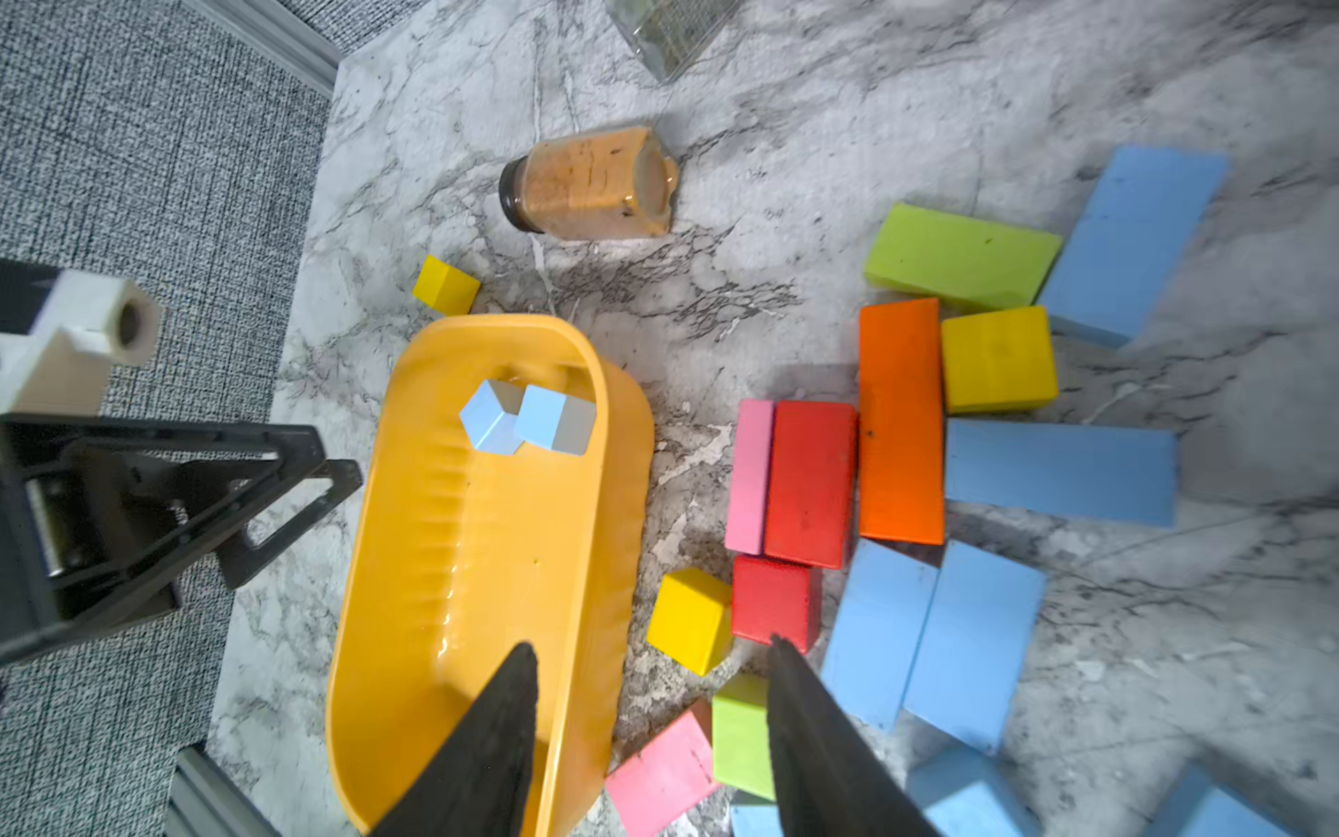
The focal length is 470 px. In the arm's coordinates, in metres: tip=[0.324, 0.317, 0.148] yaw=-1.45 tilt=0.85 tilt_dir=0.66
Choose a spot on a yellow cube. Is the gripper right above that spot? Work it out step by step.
Yellow cube: pixel (688, 619)
Where the gripper would land: (792, 604)
Error right in the image ≈ -0.044 m
Error up in the image ≈ -0.009 m
Image right, in the arm's axes = (cos(yaw), sin(yaw)) = (cos(-1.45), sin(-1.45)) = (0.121, -0.993)
Image up, in the arm's axes = (-sin(yaw), cos(yaw)) = (0.993, 0.121)
Move = error right × image right + error up × image up = -0.044 × (0.121, -0.993) + (-0.009) × (0.993, 0.121) = (-0.014, 0.043) m
Goal = tip + move = (0.324, 0.317) + (-0.014, 0.043) = (0.310, 0.360) m
Distance to move = √((-0.014)² + 0.043²) = 0.045 m
Lined up (within 0.02 m)? 0.045 ≥ 0.02, so no
